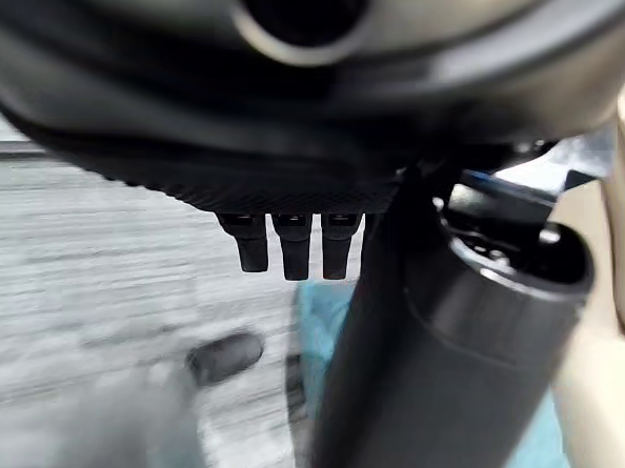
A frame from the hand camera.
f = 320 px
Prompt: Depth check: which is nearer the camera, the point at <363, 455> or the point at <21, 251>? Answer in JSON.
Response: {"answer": "point at <363, 455>"}

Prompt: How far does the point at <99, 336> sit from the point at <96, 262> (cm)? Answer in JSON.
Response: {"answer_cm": 13.2}

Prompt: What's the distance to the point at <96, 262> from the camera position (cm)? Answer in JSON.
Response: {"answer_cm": 60.5}

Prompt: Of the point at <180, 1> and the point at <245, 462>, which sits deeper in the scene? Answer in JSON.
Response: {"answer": "point at <245, 462>"}

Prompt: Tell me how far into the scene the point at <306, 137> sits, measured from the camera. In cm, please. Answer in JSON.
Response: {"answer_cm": 6.1}

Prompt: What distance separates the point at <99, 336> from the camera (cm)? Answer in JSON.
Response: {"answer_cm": 57.5}

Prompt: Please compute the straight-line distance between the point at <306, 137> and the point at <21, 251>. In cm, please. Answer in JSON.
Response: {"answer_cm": 72.7}

